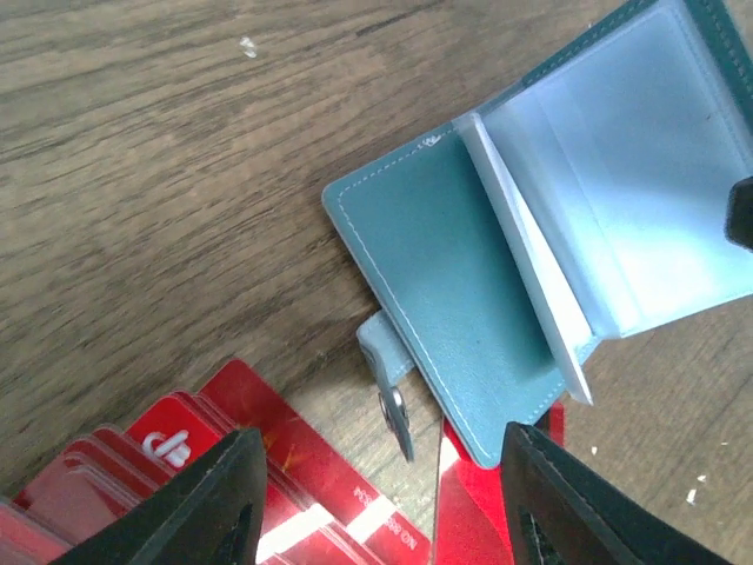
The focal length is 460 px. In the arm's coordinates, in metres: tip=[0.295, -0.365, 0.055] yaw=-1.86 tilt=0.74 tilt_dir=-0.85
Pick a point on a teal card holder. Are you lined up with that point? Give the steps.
Teal card holder: pixel (545, 226)
Spot straight below the gripper: (320, 430)
Gap right in the picture ≈ 0.082 m
Gap up in the picture ≈ 0.069 m
Picture right, in the arm's axes = (cos(yaw), sin(yaw)) = (cos(-1.86), sin(-1.86)) = (-0.285, -0.958)
Picture up, in the arm's axes = (-sin(yaw), cos(yaw)) = (0.958, -0.285)
Move = gap right × picture right + gap up × picture up = 0.082 × (-0.285, -0.958) + 0.069 × (0.958, -0.285) = (0.043, -0.098) m
Target = tip + move = (0.295, -0.365) + (0.043, -0.098) = (0.338, -0.463) m
Distance to move = √(0.043² + (-0.098)²) = 0.107 m
Lined up (within 0.02 m)? 0.107 ≥ 0.02, so no
